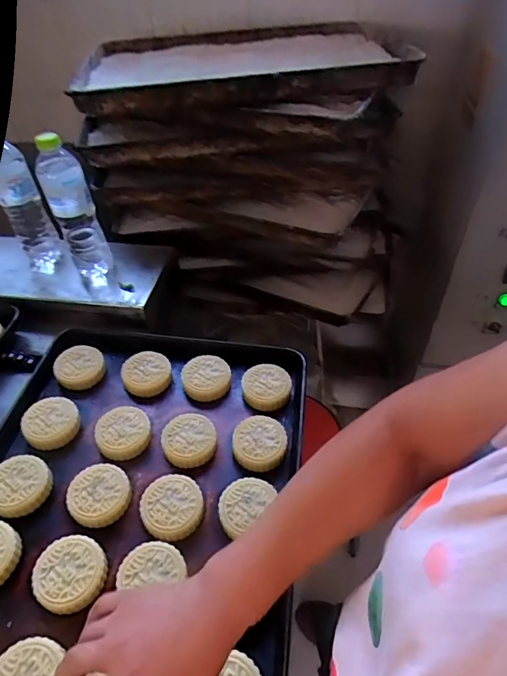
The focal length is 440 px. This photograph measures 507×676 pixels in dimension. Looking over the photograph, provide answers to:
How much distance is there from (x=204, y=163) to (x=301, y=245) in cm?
23.2

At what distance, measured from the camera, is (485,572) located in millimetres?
206

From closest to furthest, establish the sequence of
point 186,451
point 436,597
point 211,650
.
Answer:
point 436,597, point 211,650, point 186,451

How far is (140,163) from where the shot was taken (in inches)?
31.69

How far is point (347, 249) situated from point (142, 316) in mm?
466

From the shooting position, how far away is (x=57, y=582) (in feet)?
1.487

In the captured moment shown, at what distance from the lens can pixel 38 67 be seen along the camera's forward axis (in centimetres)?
108.8

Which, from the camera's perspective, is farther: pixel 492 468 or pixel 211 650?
pixel 211 650

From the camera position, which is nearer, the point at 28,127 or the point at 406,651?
the point at 406,651

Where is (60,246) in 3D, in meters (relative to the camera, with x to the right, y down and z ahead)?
(-0.346, -0.164, 0.784)

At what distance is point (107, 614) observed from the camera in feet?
1.196

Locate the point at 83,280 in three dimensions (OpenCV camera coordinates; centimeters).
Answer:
(-29.2, -9.9, 75.3)

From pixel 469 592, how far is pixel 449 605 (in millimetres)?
13

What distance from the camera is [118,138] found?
79.6 cm

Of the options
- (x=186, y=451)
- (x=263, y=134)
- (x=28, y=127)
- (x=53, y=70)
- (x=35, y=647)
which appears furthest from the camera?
(x=28, y=127)

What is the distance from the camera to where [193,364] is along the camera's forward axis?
663 mm

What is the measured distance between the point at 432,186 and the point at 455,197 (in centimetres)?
9.1

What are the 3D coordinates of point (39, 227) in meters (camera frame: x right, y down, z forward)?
(-0.368, -0.191, 0.753)

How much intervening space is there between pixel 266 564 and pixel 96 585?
0.219 m

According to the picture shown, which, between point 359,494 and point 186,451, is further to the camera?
point 186,451

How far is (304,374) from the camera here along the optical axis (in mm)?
643

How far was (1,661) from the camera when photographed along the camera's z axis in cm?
40.9

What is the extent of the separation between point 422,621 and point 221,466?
36.6 cm
